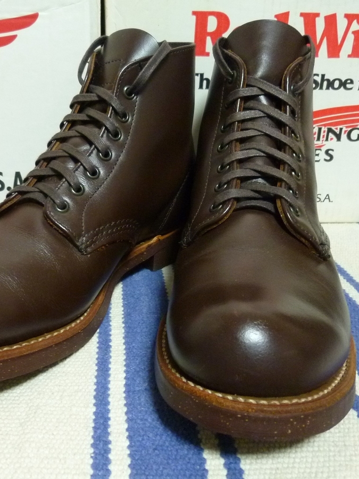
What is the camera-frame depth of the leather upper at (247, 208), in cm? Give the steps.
Edge pixels: (259, 21), (259, 396)
True span across the view ≈ 23.5 cm
Span in pixels = 396 − 21 = 375 px
Focal length ≈ 460 px
Distance = focal length × true span ÷ span in pixels = 460 × 23.5 ÷ 375 = 28.8 cm
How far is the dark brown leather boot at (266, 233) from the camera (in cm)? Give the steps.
Edge pixels: (282, 21), (247, 439)
True span across the view ≈ 26.8 cm
Span in pixels = √((282 − 247)² + (439 − 21)²) = 419 px
Distance = focal length × true span ÷ span in pixels = 460 × 26.8 ÷ 419 = 29.4 cm
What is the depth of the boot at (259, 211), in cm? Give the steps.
Edge pixels: (256, 21), (256, 439)
True span across the view ≈ 26.7 cm
Span in pixels = 439 − 21 = 418 px
Distance = focal length × true span ÷ span in pixels = 460 × 26.7 ÷ 418 = 29.4 cm
